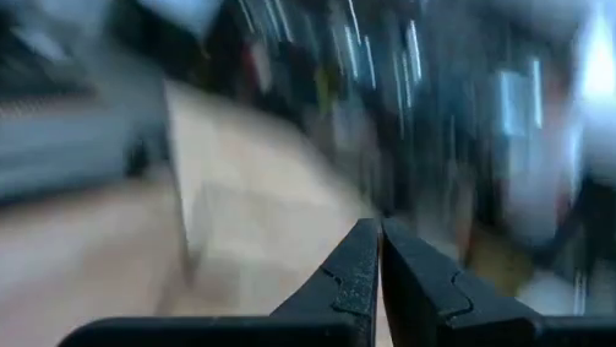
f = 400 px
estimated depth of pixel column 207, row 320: 37 mm
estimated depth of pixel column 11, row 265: 430 mm
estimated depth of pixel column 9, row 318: 371 mm
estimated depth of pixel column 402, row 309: 80 mm
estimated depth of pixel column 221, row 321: 36 mm
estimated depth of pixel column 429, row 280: 69 mm
